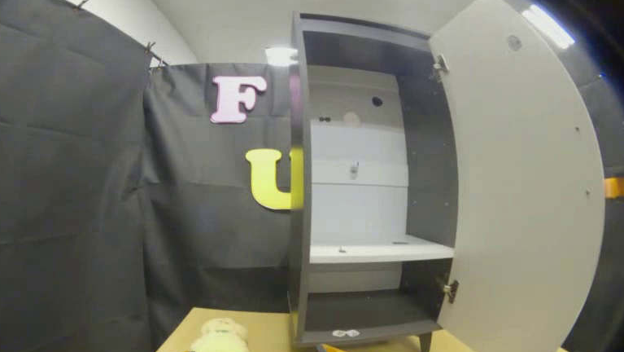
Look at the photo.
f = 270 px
| the spot at <124, 60> depth value | 945 millimeters |
| the spot at <188, 169> z-depth | 1091 millimeters |
| the spot at <168, 313> distance to camera | 895 millimeters |
| farther from viewpoint the spot at <343, 54> vs the spot at <185, 50> | the spot at <185, 50> |
| 3D distance between the spot at <117, 140> and the spot at <343, 54> | 974 millimeters |
| measured depth of the spot at <227, 208> | 1036 millimeters |
| Euclidean the spot at <227, 208>–the spot at <168, 313> | 643 millimeters |
